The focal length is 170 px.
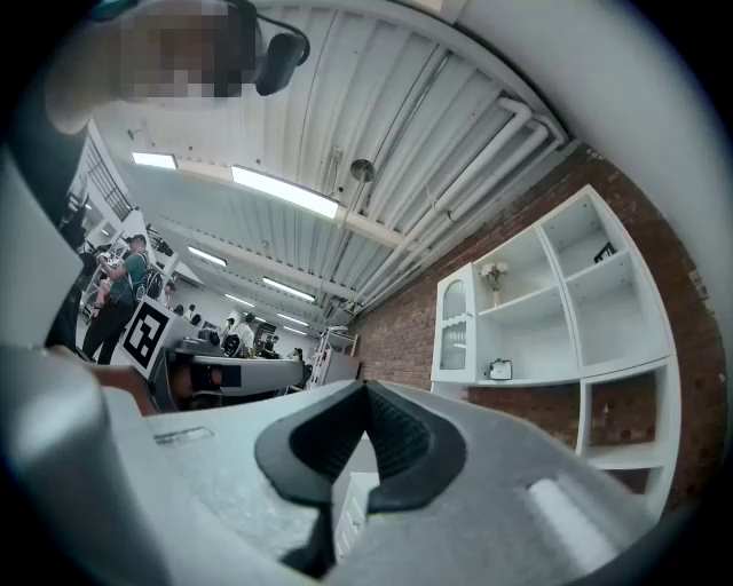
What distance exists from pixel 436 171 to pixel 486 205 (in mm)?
579

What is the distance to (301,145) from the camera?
4.580ft

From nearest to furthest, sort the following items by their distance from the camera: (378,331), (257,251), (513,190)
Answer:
(513,190) < (378,331) < (257,251)

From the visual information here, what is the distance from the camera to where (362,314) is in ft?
15.058

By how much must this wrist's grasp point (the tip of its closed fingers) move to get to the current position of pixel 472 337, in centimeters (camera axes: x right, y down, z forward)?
(51.3, 16.9, 63.8)

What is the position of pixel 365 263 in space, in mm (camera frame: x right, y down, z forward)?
(-24, -490, 3070)

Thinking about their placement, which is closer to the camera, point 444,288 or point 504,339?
point 504,339

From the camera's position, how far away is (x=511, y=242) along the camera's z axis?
0.699 meters

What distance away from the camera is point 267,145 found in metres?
1.401

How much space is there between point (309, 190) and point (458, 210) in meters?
1.396

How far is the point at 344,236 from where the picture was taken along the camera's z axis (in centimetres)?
256.7

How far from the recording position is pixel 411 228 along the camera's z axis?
205.3 cm

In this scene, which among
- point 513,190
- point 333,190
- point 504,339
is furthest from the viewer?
point 333,190

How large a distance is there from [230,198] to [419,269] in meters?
3.155

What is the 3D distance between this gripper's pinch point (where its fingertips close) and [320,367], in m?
3.515

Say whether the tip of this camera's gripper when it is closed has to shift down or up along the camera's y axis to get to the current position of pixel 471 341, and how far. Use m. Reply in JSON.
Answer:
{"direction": "down", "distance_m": 0.189}

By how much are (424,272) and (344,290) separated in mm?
2324

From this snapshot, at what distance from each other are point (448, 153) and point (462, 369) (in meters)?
1.674

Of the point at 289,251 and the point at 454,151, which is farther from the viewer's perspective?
the point at 289,251

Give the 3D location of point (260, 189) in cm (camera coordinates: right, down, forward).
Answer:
(-117.5, -112.2, 156.8)

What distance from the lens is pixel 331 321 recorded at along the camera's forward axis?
17.952ft

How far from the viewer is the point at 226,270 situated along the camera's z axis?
4.611 metres

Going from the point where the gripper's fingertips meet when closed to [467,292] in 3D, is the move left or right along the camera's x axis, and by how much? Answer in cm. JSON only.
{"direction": "right", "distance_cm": 56.7}

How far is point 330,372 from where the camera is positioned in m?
2.834

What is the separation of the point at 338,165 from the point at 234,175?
46.29 inches

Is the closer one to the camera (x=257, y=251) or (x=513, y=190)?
(x=513, y=190)

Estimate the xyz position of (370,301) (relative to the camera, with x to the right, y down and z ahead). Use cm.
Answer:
(6.5, 21.1, 345.7)
